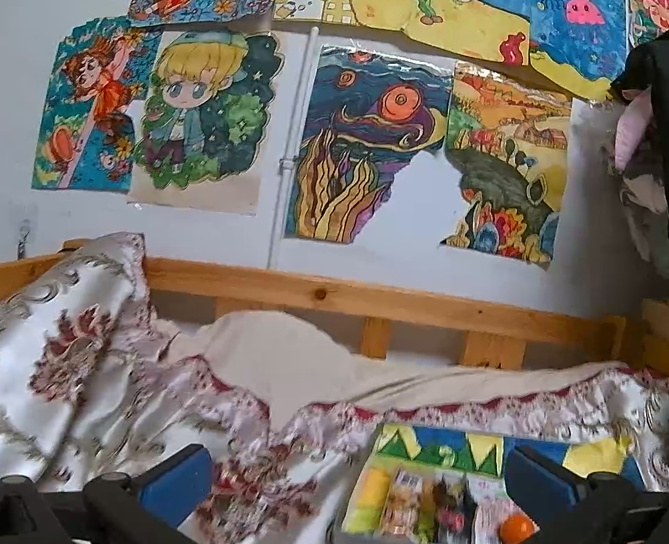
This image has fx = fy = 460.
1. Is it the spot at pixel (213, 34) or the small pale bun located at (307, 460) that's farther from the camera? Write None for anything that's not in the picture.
None
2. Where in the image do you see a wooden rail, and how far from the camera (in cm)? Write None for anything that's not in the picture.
(387, 298), 78.6 cm
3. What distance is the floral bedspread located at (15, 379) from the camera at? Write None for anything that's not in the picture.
approx. 36.4 cm
